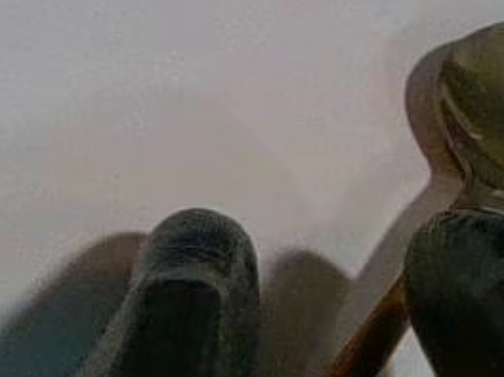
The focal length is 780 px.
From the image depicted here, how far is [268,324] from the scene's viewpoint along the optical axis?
0.11m

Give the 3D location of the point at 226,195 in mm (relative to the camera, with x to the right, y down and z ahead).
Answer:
(-4, 1, 119)

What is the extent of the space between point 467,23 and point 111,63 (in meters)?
0.09

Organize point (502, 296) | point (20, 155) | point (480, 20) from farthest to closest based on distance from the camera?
point (480, 20)
point (20, 155)
point (502, 296)

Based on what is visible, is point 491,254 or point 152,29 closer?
point 491,254

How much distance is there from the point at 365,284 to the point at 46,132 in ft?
0.17

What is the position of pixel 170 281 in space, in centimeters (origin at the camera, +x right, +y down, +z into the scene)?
(-0.9, 1.0, 8.4)

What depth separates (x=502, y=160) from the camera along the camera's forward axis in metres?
0.14

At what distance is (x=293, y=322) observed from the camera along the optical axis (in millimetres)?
109

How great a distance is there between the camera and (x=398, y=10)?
164mm

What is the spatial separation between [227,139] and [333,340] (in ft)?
0.12

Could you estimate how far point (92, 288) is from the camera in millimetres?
102

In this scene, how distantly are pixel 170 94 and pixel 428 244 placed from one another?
5.0 cm

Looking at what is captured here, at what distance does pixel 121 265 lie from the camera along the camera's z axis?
0.11 metres

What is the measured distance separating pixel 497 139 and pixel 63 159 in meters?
0.08

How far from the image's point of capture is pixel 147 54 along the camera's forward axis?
0.427 feet

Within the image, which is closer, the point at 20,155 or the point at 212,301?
the point at 212,301

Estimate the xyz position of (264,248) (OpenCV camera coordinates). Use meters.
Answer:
(0.002, 0.009, 0.116)

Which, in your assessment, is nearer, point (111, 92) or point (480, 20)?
point (111, 92)

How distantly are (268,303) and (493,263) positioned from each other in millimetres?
37

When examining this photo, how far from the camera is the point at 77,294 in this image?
3.99 inches

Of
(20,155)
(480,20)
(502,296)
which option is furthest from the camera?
(480,20)

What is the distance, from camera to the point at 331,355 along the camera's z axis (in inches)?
4.21
